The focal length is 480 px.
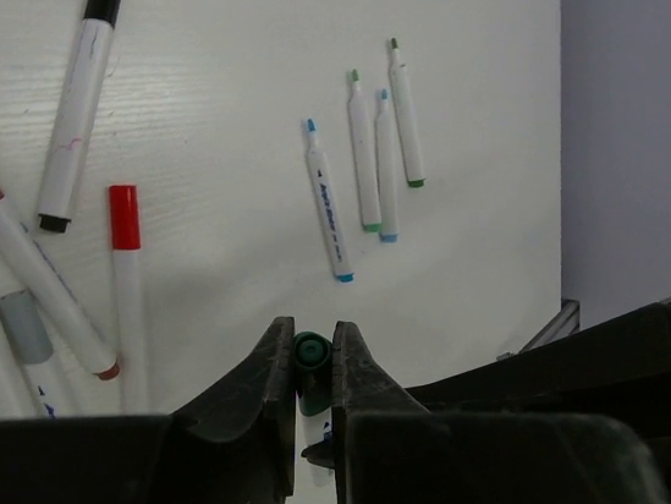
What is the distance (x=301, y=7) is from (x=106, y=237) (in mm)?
180

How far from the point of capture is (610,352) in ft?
0.446

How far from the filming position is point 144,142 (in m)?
0.232

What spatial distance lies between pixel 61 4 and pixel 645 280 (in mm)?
702

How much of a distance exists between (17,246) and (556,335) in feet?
2.148

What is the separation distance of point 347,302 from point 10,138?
8.84 inches

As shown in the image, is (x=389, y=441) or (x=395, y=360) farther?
(x=395, y=360)

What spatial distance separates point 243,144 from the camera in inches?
10.77

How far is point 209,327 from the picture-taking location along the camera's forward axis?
266 mm

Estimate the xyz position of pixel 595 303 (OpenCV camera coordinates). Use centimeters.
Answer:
(38.1, 7.6, 69.1)

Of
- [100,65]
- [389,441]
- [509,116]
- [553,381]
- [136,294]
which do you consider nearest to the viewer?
[389,441]

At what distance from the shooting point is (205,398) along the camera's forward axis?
3.32 inches

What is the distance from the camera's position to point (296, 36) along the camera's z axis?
29.3cm

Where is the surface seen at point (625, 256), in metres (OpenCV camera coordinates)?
(0.394, 0.006, 0.645)

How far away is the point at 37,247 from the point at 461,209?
0.353 m

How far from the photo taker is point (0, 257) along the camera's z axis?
0.630 ft

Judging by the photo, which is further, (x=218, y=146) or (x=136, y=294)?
(x=218, y=146)

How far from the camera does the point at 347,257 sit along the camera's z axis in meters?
0.338

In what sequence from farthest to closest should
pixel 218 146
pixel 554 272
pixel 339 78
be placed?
pixel 554 272, pixel 339 78, pixel 218 146

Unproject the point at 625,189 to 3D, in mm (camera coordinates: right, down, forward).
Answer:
(377, -82, 620)

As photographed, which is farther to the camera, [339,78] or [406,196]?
[406,196]

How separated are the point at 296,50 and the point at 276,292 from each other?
0.148m

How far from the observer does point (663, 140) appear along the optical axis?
0.578 metres
